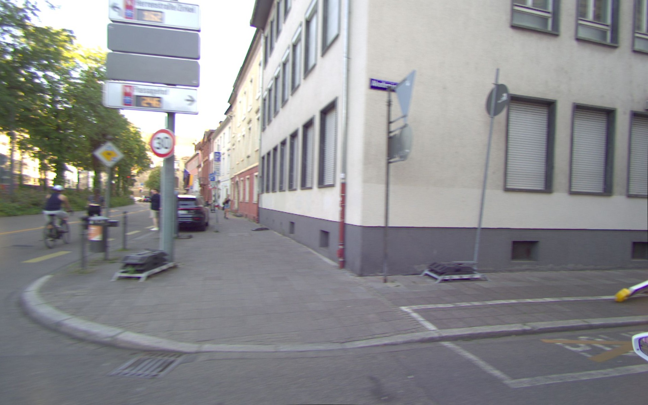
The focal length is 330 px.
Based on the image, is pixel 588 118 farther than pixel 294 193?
No

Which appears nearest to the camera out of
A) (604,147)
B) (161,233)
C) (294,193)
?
(604,147)

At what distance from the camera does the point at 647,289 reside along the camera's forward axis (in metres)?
6.08

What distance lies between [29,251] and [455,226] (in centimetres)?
997

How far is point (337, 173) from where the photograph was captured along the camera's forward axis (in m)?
7.69

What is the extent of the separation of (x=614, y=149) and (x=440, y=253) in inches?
212

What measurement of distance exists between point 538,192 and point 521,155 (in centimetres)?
89

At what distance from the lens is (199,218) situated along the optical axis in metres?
14.7

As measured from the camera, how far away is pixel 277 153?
14409 millimetres

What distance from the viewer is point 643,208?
8.50 m

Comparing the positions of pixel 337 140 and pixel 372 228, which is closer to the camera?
pixel 372 228

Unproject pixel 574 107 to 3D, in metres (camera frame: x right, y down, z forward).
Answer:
(6.10, -2.30, 8.16)

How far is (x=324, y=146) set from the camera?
29.6 ft

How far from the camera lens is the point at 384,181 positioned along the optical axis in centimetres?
638

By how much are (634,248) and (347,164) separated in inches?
316

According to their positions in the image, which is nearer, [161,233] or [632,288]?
[632,288]

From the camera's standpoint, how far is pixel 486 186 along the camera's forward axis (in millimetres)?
7214

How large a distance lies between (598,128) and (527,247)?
3.48m

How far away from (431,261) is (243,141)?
22.1 m

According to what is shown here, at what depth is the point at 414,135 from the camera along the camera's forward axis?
6734 millimetres

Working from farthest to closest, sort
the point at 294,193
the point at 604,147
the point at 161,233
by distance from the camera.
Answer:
1. the point at 161,233
2. the point at 294,193
3. the point at 604,147

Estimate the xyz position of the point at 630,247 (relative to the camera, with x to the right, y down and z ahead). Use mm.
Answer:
(7955, 1059, 8703)

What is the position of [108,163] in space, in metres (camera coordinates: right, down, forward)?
(-4.87, -0.88, 7.42)
